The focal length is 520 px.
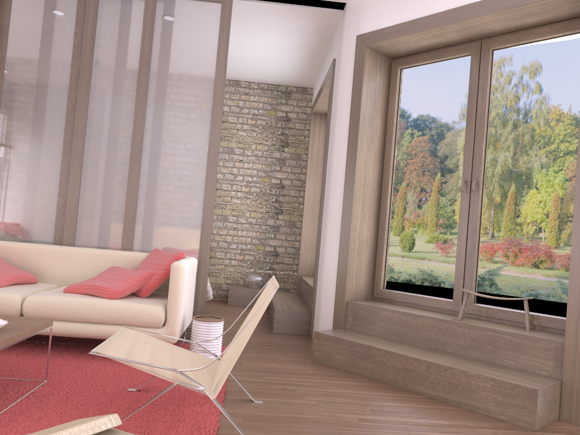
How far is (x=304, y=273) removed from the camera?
7214 mm

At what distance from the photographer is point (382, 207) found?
190 inches

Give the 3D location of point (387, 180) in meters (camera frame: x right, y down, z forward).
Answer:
(0.90, -0.34, 4.81)

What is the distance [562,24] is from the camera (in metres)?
3.82

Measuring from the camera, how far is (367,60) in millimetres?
4681

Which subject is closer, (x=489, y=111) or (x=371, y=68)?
(x=489, y=111)

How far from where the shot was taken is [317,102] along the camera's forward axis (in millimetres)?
6700

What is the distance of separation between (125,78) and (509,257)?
368 cm

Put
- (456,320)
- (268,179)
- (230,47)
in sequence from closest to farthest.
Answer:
(456,320), (230,47), (268,179)

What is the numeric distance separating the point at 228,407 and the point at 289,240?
477 cm

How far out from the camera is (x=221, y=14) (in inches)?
190

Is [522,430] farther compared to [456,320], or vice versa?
[456,320]

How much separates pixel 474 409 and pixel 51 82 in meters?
4.45

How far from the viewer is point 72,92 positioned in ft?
15.8

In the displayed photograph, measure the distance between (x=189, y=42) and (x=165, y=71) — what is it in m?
0.35

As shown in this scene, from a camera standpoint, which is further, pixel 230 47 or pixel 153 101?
pixel 230 47

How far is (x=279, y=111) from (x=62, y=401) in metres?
5.65

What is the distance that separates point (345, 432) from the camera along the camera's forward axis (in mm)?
2714

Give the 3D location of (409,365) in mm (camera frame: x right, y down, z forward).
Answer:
(838, 1034, 3629)

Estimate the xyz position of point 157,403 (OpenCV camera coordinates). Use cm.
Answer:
(-74, 103, 288)

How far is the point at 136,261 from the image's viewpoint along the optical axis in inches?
176

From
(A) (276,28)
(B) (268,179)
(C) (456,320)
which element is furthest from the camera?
(B) (268,179)

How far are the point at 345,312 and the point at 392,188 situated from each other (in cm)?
121
